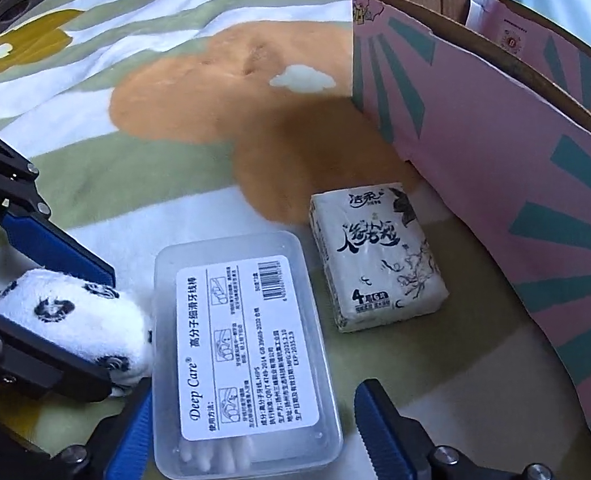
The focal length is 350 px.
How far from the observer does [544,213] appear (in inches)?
4.92

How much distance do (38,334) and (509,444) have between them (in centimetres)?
18.6

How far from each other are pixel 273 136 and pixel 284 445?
178 mm

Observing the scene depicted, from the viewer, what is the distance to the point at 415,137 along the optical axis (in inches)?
7.63

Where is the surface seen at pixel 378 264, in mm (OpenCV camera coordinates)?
(33, 9, 137)

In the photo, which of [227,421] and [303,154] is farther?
[303,154]

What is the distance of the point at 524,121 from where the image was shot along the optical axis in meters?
0.12

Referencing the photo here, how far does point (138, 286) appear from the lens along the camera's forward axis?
0.464 ft

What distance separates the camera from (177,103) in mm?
228

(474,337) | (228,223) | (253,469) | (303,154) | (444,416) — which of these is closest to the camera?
(253,469)

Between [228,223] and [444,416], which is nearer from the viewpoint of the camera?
[444,416]

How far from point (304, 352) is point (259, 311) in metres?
0.02

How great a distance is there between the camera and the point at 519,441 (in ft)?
0.36

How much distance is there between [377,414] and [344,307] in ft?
0.15

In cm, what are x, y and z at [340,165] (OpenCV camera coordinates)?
(2.7, -4.4, 20.1)

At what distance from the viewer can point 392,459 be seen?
75mm

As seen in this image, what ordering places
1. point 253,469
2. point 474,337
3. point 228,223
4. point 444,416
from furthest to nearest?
point 228,223, point 474,337, point 444,416, point 253,469

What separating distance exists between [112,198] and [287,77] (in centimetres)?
16.9

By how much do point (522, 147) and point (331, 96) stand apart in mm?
155

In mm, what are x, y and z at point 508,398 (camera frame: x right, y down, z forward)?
(98, 65, 122)

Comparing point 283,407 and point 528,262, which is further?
point 528,262

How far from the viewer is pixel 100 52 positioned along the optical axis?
0.949 feet

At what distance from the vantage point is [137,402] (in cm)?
8.6
